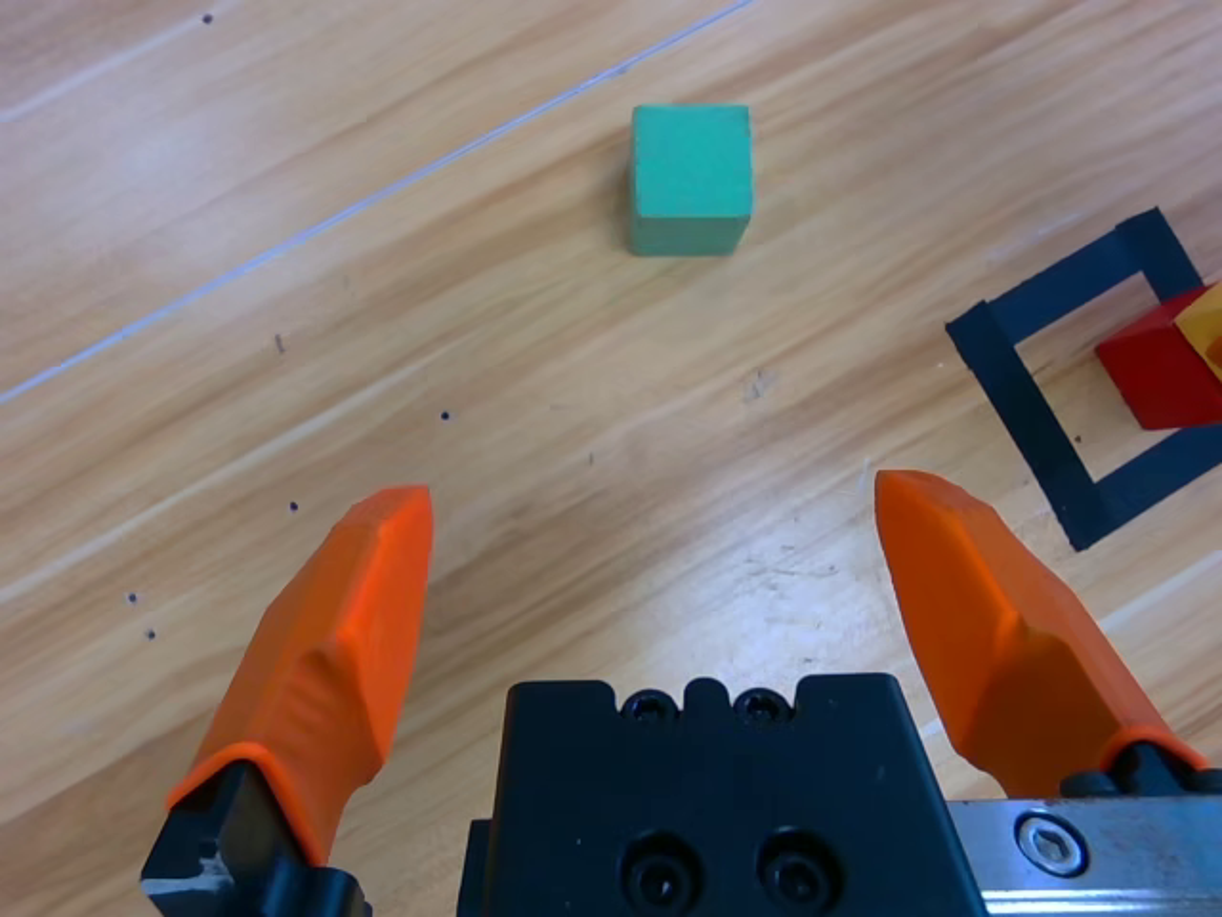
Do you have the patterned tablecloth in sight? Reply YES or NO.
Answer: NO.
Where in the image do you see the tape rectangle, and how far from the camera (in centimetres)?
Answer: column 1012, row 394, 29.6 cm
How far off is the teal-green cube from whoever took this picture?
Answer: I'd estimate 25.6 cm.
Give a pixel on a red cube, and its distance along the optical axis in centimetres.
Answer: column 1156, row 363, 27.4 cm
